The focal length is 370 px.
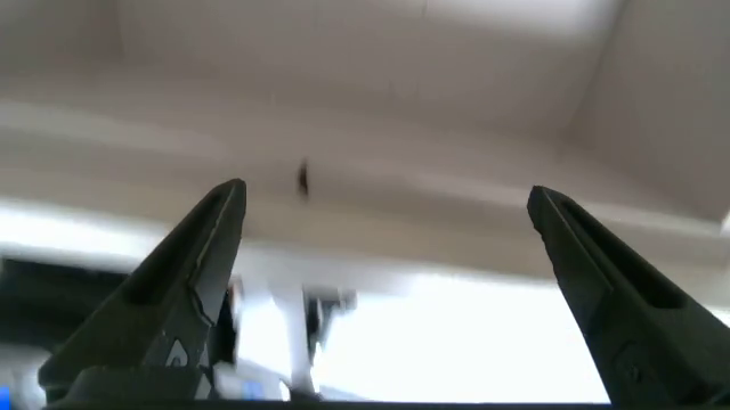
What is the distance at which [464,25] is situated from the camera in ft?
0.877

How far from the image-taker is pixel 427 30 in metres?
0.270

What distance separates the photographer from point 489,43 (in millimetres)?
275

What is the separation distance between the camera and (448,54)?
28.1 centimetres
